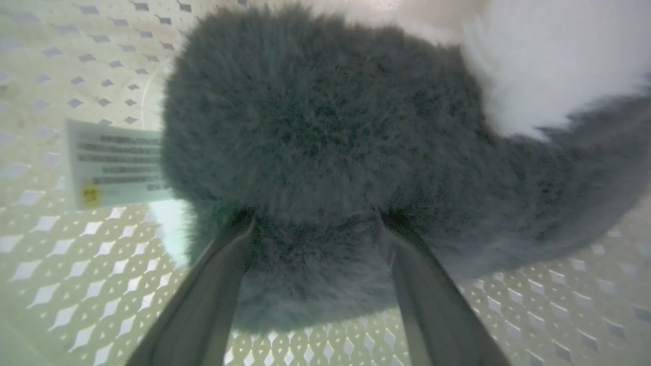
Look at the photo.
How far does the camera sit from the basket at <77, 284>? Reply in plain English. Answer: Relative to the camera, the basket at <77, 284> sits at a depth of 10.8 cm.
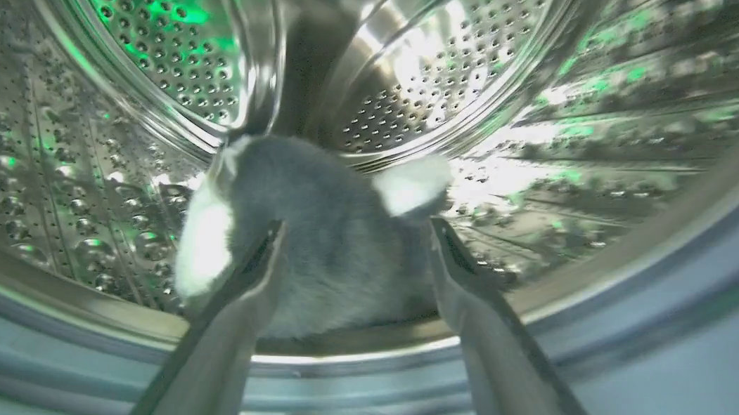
How far does the camera sit from point <688, 287>? Reply in plain English. Answer: Relative to the camera, point <688, 287> sits at a depth of 13.8 cm.
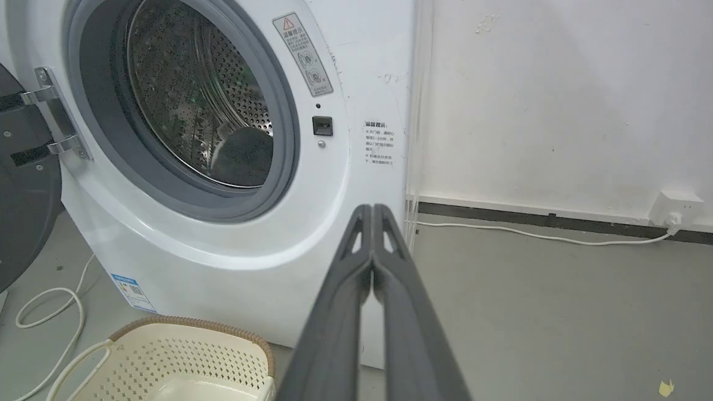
How far does the camera sit from the wall socket at <676, 206>? Reply in plain English. Answer: Relative to the camera, the wall socket at <676, 206> sits at a depth of 72.4 cm.
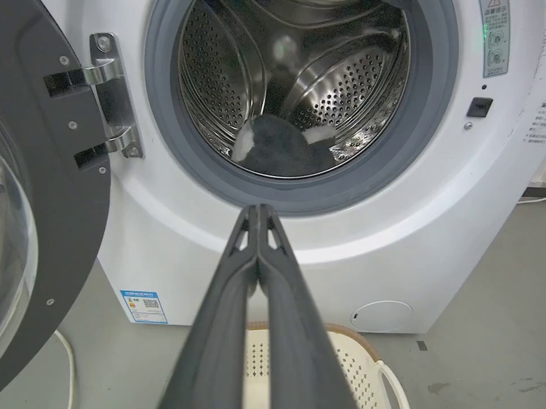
How far does the camera sit from the plush laundry at <281, 151>? Reply in plain English. Answer: Relative to the camera, the plush laundry at <281, 151> sits at a depth of 48.4 cm.
